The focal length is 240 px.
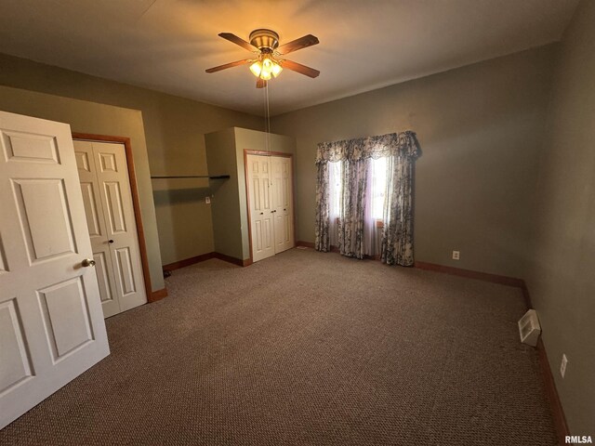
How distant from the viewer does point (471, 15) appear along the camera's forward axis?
7.03 feet

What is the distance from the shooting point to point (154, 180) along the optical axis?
384 cm

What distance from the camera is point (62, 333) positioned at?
5.95 feet

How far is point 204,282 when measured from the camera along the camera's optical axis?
3574 millimetres

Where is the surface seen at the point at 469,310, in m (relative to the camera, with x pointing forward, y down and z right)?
(2.62, 0.95, 1.86)

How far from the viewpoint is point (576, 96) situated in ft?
6.07

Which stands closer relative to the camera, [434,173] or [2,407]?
[2,407]

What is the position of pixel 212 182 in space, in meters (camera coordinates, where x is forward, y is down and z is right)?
(4.49, -0.75, -1.57)

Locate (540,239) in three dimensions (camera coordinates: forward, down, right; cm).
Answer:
(248, 17, 248)

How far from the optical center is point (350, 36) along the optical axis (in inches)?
96.3

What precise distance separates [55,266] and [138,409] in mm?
1168

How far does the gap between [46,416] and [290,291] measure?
7.45 ft

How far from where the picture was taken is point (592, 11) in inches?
65.7

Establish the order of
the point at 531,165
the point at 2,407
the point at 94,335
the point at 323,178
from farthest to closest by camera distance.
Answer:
the point at 323,178
the point at 531,165
the point at 94,335
the point at 2,407

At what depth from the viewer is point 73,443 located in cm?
139

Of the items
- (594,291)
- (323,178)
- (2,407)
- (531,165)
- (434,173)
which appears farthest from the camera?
(323,178)

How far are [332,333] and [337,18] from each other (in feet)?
9.48

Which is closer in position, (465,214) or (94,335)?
(94,335)

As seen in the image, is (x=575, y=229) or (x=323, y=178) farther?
(x=323, y=178)

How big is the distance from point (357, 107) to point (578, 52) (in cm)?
261

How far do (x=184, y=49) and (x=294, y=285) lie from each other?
3.07 m

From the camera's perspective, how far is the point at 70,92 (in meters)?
3.00

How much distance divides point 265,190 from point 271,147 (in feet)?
2.69
